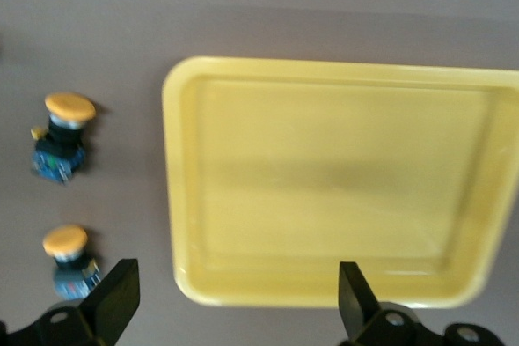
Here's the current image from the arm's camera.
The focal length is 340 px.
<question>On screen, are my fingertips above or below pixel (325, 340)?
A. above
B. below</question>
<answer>A</answer>
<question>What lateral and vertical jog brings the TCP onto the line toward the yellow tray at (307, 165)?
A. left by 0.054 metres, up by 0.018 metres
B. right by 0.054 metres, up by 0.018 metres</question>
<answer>B</answer>
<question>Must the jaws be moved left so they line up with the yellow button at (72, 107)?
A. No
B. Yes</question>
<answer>B</answer>
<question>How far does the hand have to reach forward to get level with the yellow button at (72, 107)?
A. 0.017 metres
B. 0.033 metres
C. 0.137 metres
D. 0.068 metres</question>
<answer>C</answer>
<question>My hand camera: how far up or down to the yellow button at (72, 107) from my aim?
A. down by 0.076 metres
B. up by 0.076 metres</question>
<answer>B</answer>
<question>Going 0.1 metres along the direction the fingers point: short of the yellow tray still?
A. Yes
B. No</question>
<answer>A</answer>
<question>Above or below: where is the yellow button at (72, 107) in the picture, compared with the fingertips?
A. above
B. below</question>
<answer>A</answer>
